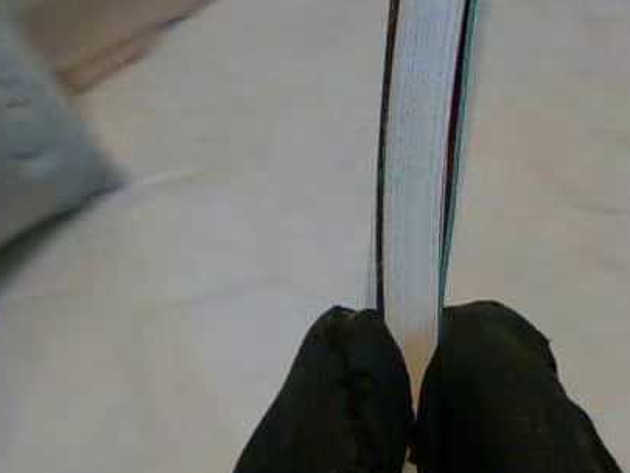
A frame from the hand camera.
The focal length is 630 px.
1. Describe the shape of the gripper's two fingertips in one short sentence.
The two fingertips are rounded at the top and widen towards the bottom.
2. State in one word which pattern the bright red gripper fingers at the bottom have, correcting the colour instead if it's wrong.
Black
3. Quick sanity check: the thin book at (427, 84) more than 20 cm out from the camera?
no
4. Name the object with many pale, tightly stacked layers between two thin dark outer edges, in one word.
Book
